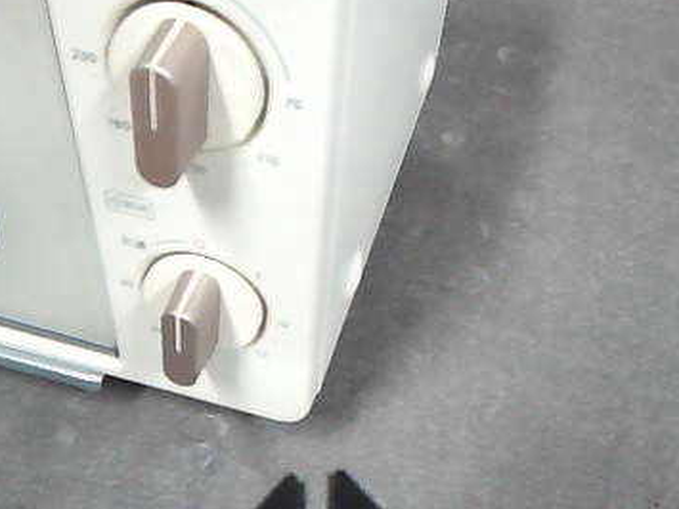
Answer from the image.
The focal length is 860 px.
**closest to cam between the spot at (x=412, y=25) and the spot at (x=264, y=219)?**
The spot at (x=264, y=219)

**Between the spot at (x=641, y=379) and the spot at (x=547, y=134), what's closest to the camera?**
The spot at (x=641, y=379)

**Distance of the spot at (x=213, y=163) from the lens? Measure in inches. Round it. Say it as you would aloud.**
Eight inches

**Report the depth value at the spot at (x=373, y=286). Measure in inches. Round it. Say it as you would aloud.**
Fourteen inches

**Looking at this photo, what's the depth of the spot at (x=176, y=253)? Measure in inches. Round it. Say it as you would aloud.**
Nine inches

